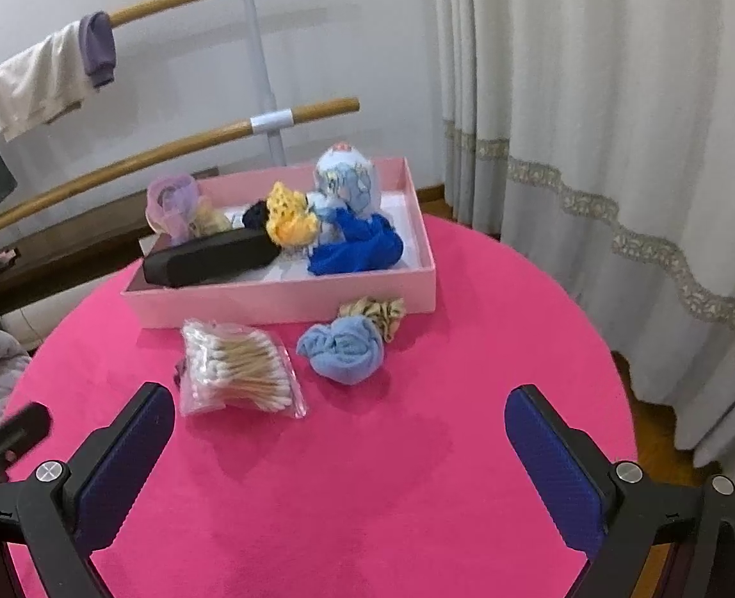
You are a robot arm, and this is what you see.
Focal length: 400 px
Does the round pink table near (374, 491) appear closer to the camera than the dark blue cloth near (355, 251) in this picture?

Yes

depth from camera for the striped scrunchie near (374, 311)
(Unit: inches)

That's 12.2 in.

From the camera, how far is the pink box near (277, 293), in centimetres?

It's 32.1 cm away.

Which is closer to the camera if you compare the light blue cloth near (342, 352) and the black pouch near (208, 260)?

Closer: the light blue cloth

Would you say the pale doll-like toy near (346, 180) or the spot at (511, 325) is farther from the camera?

The farther one is the pale doll-like toy near (346, 180).

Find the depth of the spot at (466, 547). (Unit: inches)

Estimated at 7.7 in.

